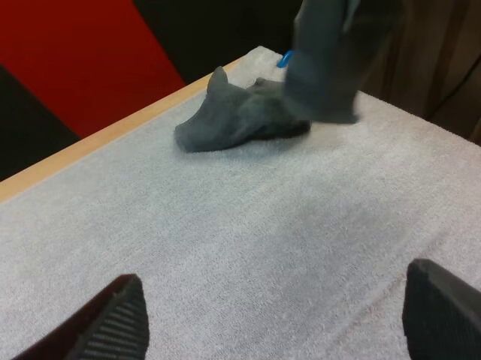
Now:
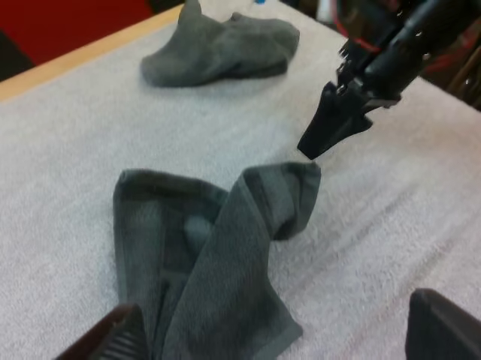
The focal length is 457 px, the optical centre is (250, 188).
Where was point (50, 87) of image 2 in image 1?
[93, 158]
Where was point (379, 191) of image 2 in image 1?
[409, 241]
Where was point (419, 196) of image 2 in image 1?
[449, 245]
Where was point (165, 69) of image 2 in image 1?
[197, 135]
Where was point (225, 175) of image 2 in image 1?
[257, 233]
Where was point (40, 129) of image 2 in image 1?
[85, 198]
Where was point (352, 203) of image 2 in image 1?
[382, 255]
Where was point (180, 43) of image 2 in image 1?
[210, 111]
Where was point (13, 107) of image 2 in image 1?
[60, 179]
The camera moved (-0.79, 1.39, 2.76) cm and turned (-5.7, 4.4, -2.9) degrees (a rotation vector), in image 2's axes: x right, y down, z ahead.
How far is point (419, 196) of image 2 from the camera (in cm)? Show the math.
Match in image 1: (449, 245)
Lens distortion: small
Without the rotation = (449, 245) rotated by (5.7, -4.4, 2.9) degrees = (405, 207)
Parallax in x = 405 - 419 = -14 px
Pixels from centre = 405 - 250 = 155 px
Depth = (focal length * move right - pixels from centre * move ahead) / parallax = (457 * (-0.79) - 155 * 2.76) / (-14) = (-361.03 - 427.8) / (-14) = -788.83 / (-14) = 56.3 cm
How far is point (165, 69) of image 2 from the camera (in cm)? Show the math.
Match in image 1: (197, 135)
Lens distortion: small
Without the rotation = (197, 135) rotated by (5.7, -4.4, 2.9) degrees = (164, 84)
Parallax in y = 84 - 69 = 15 px
Pixels from centre = 84 - 188 = -104 px
Depth = (focal length * move down - pixels from centre * move ahead) / parallax = (457 * 1.39 - (-104) * 2.76) / 15 = (635.23 - (-287.04)) / 15 = 922.27 / 15 = 61.5 cm
